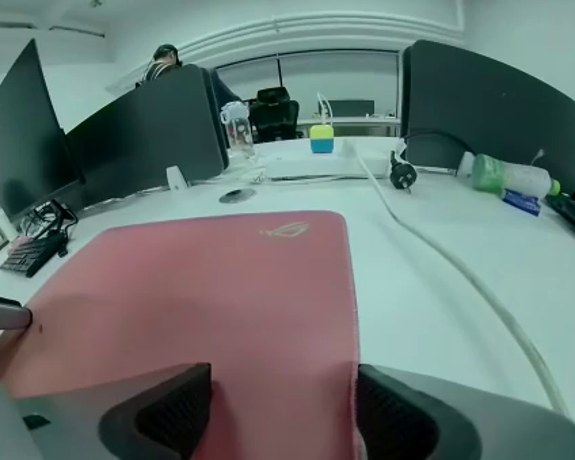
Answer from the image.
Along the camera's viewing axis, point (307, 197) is 303 millimetres out.
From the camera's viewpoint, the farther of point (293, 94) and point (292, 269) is point (293, 94).
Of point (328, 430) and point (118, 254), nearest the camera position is point (328, 430).
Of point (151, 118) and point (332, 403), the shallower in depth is point (332, 403).
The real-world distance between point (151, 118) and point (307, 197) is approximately 380 millimetres.
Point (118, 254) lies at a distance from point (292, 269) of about 249 millimetres.
